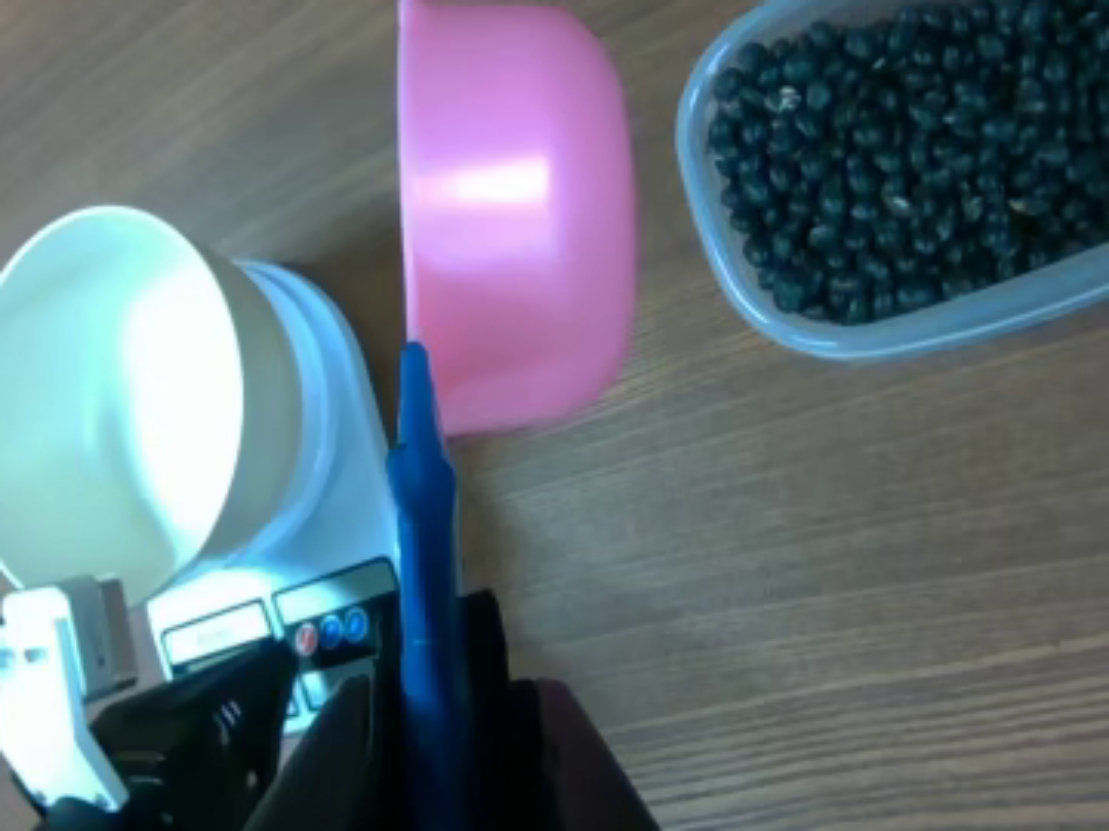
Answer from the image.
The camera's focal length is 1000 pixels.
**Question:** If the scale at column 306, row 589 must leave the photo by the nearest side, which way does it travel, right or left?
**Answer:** left

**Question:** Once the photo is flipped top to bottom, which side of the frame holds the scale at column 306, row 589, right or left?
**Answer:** left

